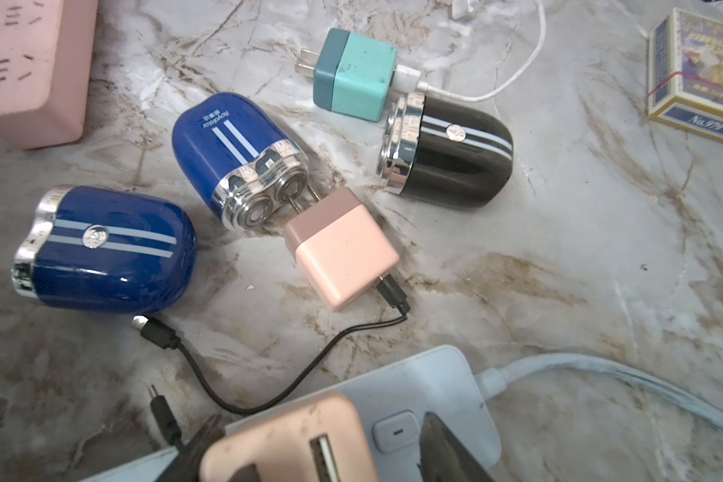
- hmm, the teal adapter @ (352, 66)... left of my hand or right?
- Right.
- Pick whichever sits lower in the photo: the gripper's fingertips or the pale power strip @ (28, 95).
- The gripper's fingertips.
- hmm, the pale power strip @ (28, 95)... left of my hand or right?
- Left.
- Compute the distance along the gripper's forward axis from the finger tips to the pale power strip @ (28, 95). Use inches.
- Approximately 4.5 in.
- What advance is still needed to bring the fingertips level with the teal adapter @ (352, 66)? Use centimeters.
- Approximately 14.3 cm.
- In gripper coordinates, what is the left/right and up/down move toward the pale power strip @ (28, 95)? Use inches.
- Left by 6.3 in, then up by 3.6 in.
